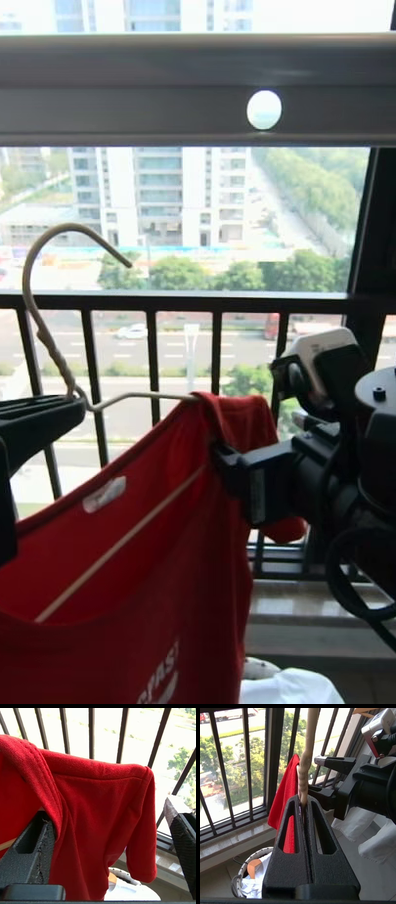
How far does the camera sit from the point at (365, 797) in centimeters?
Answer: 23.6 cm
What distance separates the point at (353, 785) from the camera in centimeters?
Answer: 22.5 cm
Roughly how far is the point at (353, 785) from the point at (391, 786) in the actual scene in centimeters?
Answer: 4.2 cm
